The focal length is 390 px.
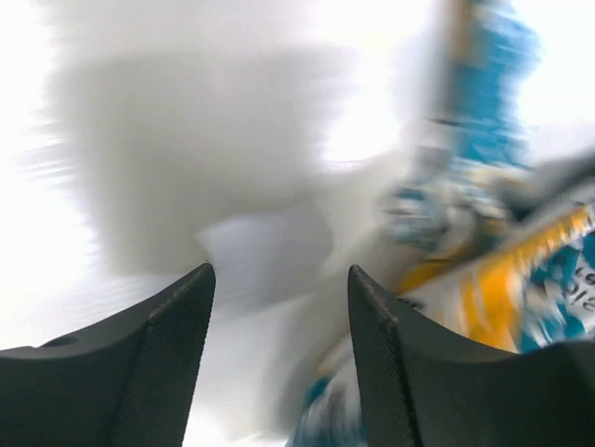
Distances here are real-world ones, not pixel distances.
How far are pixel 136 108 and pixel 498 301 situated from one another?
148 mm

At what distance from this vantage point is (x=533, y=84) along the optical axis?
0.16 metres

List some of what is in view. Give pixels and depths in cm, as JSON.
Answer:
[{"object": "shorts", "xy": [489, 284], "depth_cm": 15.3}]

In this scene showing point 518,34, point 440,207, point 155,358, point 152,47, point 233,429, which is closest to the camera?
point 155,358

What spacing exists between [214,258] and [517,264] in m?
0.12

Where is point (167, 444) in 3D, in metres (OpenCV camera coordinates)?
(-0.033, 0.056, 0.095)

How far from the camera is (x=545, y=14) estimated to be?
14.9 cm

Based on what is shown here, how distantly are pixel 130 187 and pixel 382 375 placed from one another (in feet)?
0.32

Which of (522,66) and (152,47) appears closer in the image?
(152,47)

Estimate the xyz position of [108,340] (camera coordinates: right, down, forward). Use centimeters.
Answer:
(-3.7, 2.3, 7.5)

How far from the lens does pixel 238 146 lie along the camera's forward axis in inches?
5.22

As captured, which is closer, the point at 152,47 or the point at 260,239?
the point at 152,47

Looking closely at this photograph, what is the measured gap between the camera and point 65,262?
0.13 metres

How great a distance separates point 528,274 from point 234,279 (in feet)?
0.40

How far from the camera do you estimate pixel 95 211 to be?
0.415ft

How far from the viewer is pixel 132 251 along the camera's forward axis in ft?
0.46

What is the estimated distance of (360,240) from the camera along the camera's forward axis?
175 mm

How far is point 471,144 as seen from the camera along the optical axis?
163 millimetres
